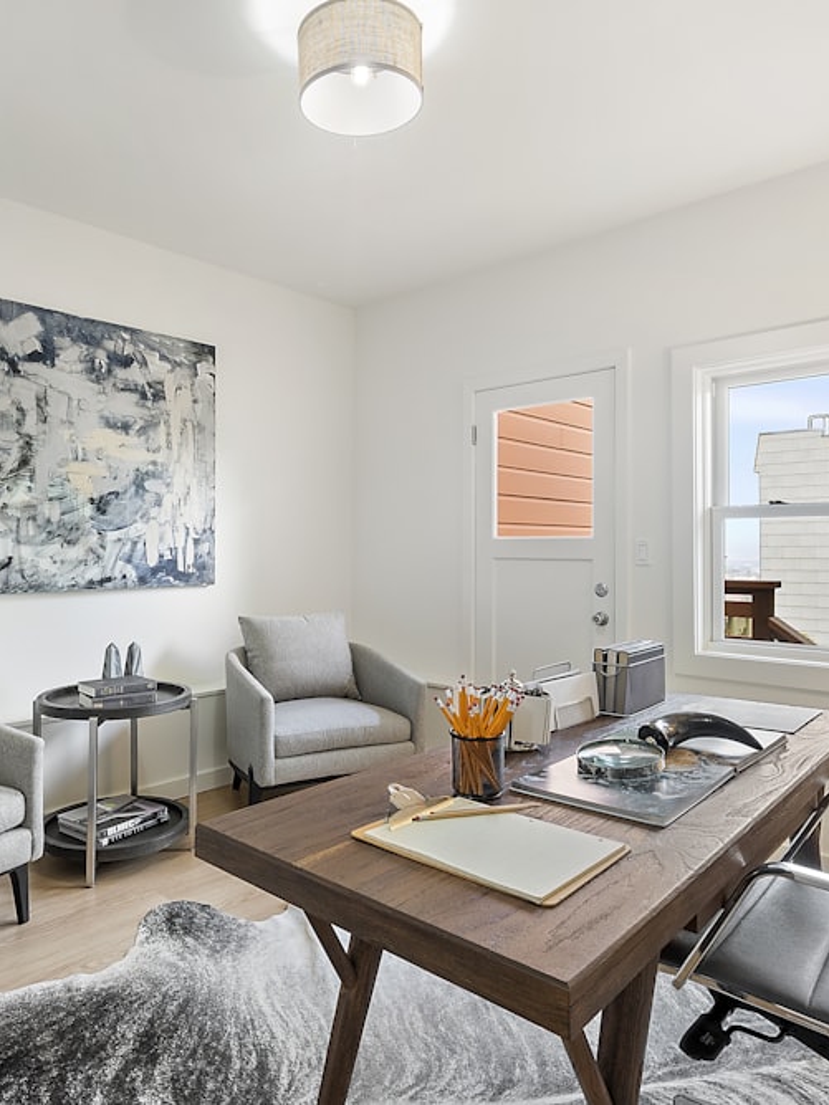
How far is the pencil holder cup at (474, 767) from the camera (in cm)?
152.4
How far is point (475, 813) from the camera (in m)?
1.409
